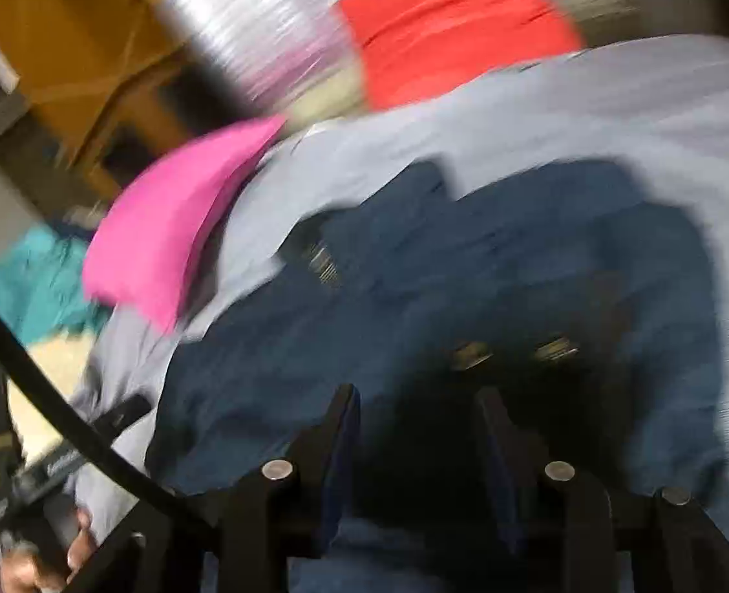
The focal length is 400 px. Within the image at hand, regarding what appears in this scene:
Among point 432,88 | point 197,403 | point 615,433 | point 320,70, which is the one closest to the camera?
point 615,433

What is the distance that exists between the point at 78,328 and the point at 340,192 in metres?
0.658

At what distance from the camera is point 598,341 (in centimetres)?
14.8

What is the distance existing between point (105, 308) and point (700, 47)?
112.7 cm

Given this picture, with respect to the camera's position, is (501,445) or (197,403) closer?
(501,445)

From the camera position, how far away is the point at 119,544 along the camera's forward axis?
0.181 feet

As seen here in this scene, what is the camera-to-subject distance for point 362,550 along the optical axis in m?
0.172

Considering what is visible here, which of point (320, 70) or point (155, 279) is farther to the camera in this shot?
point (320, 70)

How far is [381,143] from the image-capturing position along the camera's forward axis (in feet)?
1.703

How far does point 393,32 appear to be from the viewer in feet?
2.008

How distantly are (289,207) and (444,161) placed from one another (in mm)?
242

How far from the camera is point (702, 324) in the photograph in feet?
0.393

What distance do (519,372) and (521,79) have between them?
44.7cm

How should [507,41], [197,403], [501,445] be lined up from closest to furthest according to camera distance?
[501,445]
[197,403]
[507,41]

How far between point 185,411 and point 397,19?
705 mm

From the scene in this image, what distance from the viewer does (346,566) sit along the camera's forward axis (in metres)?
0.171

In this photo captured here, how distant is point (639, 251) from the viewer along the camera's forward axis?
14.9cm

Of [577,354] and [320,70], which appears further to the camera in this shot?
[320,70]

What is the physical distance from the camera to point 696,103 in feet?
0.752

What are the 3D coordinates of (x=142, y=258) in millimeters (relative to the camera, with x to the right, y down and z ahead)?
(-333, -54, 525)

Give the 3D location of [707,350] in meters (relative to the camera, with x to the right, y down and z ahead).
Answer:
(0.137, 0.023, 0.115)

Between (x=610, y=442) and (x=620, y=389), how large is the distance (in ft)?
0.073

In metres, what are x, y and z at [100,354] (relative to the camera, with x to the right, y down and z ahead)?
(-0.527, 0.115, 0.654)
